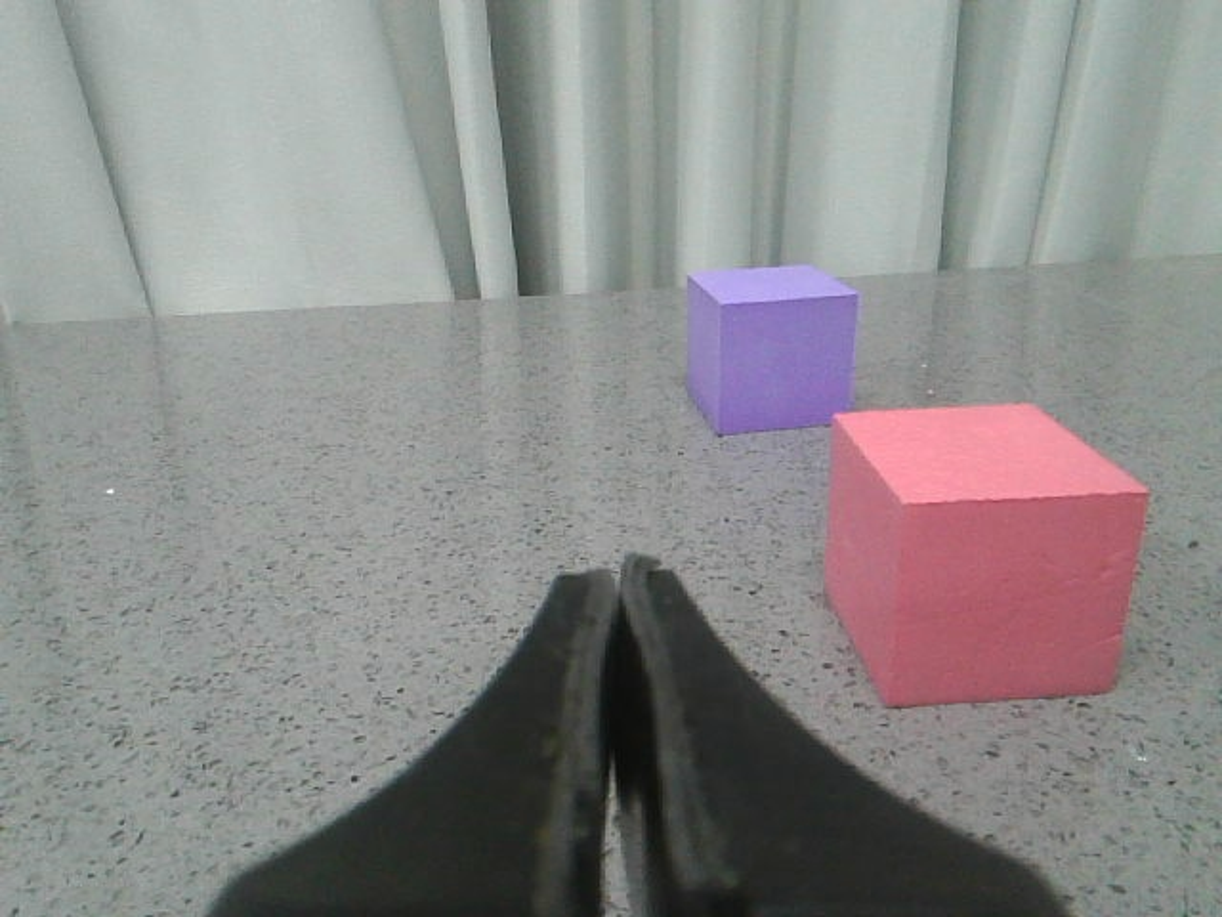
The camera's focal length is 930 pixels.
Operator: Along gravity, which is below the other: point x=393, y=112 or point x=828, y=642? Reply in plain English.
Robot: Of point x=393, y=112 and point x=828, y=642, point x=828, y=642 is lower.
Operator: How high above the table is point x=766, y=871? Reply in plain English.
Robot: Measured up from the table, point x=766, y=871 is at 11.2 cm.
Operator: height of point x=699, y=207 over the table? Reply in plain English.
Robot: Measured up from the table, point x=699, y=207 is at 5.2 cm.
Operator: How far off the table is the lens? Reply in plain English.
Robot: The lens's height over the table is 16.1 cm.
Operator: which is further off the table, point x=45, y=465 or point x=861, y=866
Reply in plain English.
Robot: The one that's higher is point x=861, y=866.
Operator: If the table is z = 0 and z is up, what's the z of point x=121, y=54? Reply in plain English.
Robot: Point x=121, y=54 is 16.2 cm above the table.
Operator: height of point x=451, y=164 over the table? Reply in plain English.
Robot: Relative to the table, the height of point x=451, y=164 is 8.7 cm.
